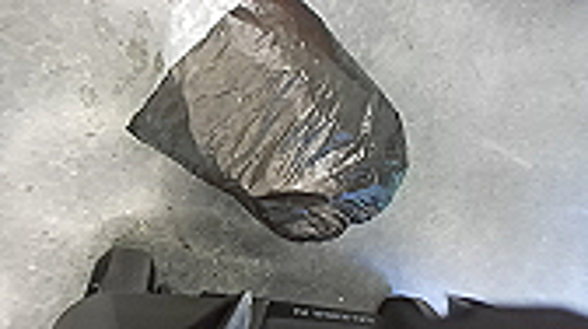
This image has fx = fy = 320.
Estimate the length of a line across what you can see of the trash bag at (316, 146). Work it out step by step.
Actual span ≈ 29.7 cm
Endpoints: (194, 51), (387, 202)
Span in the image = √((387 − 194)² + (202 − 51)²) = 245 px
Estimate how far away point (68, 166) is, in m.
0.461
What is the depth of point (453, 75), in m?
0.772
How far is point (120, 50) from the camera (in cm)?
47.0
